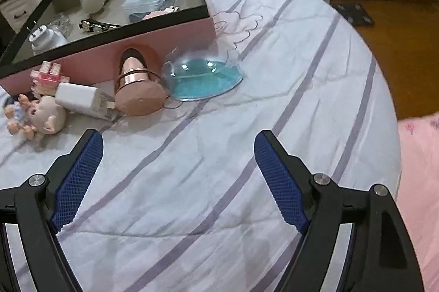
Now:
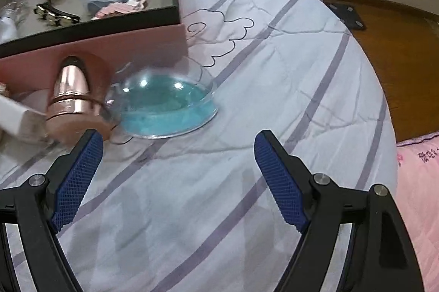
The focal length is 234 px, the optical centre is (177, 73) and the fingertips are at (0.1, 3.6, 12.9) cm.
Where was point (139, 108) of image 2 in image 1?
[185, 81]
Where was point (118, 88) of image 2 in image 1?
[168, 67]
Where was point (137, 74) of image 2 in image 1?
[182, 56]
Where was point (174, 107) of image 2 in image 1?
[211, 78]
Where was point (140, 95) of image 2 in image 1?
[185, 72]
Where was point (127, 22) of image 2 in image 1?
[170, 18]
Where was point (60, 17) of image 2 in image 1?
[106, 27]
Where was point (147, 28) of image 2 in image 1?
[186, 22]
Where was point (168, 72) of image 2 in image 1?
[204, 54]
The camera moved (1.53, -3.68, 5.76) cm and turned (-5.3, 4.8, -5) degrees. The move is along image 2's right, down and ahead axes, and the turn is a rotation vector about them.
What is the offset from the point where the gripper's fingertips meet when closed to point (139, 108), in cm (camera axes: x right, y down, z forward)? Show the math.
In image 1: (185, 81)
Lens distortion: small
Corrected for the turn = (185, 81) rotated by (5.3, -4.8, 5) degrees = (166, 59)
Disparity in y = 59 - 108 = -49 px
Pixels from centre = 59 - 73 = -14 px
Depth = (focal length · move down - pixels from centre · move ahead) / disparity = (234 · (-3.68) - (-14) · 5.76) / (-49) = (-861.12 - (-80.64)) / (-49) = -780.48 / (-49) = 15.9 cm
Right of the camera = (x - centre x) · depth / focal length = (139 - 177) · 15.9 / 234 = -2.6 cm
Down from the camera = (y - centre y) · depth / focal length = (108 - 73) · 15.9 / 234 = 2.4 cm
Offset = (right, down, depth) - fingertips = (-2.6, 2.4, 15.9) - (0.1, 3.6, 12.9) = (-2.7, -1.2, 3.0) cm
Between the fingers? no
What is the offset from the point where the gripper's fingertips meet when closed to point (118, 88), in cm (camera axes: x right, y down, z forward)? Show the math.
In image 1: (168, 67)
Lens distortion: small
Corrected for the turn = (168, 67) rotated by (5.3, -4.8, 5) degrees = (150, 43)
Disparity in y = 43 - 88 = -45 px
Pixels from centre = 43 - 73 = -30 px
Depth = (focal length · move down - pixels from centre · move ahead) / disparity = (234 · (-3.68) - (-30) · 5.76) / (-45) = (-861.12 - (-172.8)) / (-45) = -688.32 / (-45) = 15.3 cm
Right of the camera = (x - centre x) · depth / focal length = (118 - 177) · 15.3 / 234 = -3.9 cm
Down from the camera = (y - centre y) · depth / focal length = (88 - 73) · 15.3 / 234 = 1.0 cm
Offset = (right, down, depth) - fingertips = (-3.9, 1.0, 15.3) - (0.1, 3.6, 12.9) = (-4.0, -2.6, 2.4) cm
Between the fingers? no
